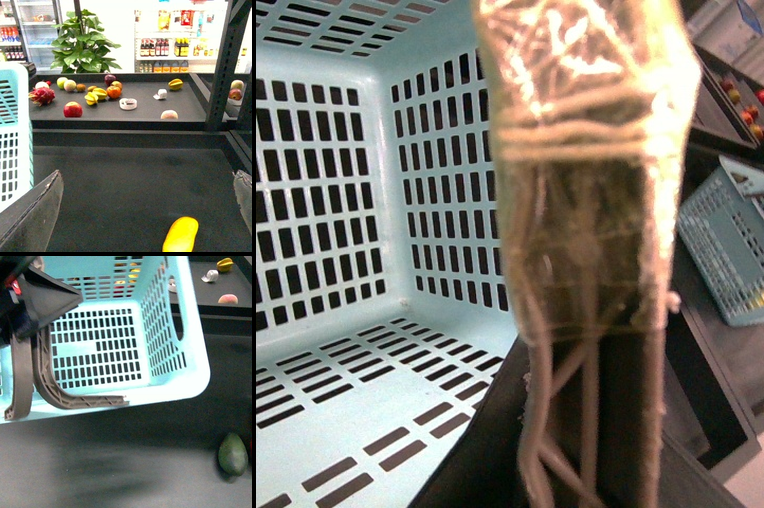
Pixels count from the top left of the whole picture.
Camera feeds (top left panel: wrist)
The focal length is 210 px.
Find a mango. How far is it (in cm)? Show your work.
Position in the image: (180, 235)
Opposite edges: (168, 232), (195, 239)
Span in pixels = √((195 − 168)² + (239 − 232)²) = 28 px
Physical span ≈ 6.3 cm
Depth = focal length × physical span / span in pixels = 210 × 6.3 / 28 = 47.2 cm
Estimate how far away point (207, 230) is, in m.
0.530
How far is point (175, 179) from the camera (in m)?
0.688
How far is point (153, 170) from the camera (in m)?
0.727
